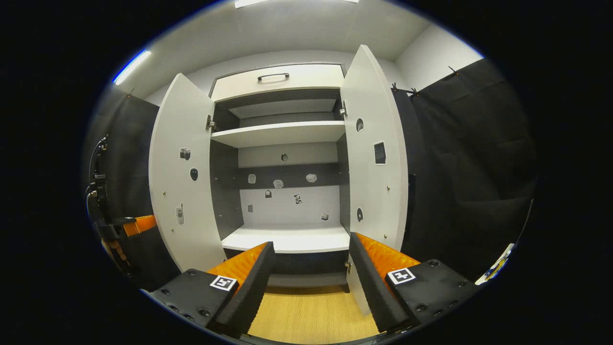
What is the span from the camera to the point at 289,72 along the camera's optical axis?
1.525ft

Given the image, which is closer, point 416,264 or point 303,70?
point 416,264

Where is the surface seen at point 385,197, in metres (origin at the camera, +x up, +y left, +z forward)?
(-0.046, -0.147, 0.259)

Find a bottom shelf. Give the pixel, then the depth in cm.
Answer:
(287,240), 61.8 cm

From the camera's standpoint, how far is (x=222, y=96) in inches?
18.21

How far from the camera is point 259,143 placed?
2.414 ft

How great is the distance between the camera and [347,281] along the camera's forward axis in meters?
0.569

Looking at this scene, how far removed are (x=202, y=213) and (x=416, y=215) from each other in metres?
1.327

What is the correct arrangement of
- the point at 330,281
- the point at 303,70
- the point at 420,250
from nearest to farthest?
the point at 303,70
the point at 330,281
the point at 420,250

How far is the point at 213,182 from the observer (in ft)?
1.811

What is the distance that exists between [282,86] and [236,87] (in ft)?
0.627

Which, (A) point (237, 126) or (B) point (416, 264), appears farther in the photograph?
(A) point (237, 126)

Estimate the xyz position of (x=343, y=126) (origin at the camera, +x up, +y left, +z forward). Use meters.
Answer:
(0.208, -0.131, 0.525)

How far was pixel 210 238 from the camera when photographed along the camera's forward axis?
447mm

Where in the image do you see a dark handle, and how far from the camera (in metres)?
(272,75), 0.464 metres

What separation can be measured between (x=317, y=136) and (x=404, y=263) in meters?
0.662

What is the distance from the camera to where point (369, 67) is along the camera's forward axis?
0.225 metres

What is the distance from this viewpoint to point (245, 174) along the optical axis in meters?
0.818

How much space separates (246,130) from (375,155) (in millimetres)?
451

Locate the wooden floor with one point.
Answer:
(311, 311)
